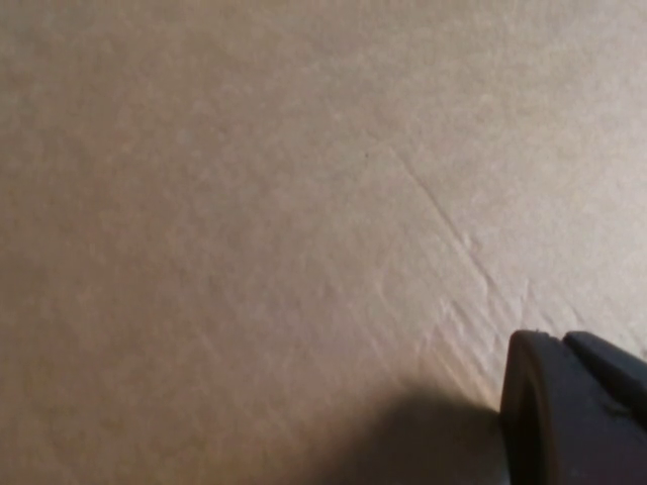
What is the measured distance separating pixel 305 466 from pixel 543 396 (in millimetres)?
41

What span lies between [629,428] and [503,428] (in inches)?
1.48

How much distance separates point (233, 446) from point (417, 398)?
36mm

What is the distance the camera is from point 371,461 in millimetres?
110

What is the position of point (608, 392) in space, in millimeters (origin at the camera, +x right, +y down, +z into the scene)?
(43, 21, 92)

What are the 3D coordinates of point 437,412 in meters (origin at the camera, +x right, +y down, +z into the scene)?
(0.023, 0.031, 0.118)

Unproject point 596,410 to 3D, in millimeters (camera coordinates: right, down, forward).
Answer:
(39, 22, 86)

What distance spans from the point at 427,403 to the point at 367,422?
13 mm

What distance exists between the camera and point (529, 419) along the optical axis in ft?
0.326

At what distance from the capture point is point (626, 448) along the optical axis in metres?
0.076

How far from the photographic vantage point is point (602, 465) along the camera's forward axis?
72mm

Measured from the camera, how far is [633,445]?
0.077 meters

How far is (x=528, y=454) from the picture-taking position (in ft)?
0.329

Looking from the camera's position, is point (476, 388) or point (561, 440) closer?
point (561, 440)

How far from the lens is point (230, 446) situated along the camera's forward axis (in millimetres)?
102

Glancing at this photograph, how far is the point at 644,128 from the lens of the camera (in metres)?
0.171

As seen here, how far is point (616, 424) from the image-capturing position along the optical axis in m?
0.082
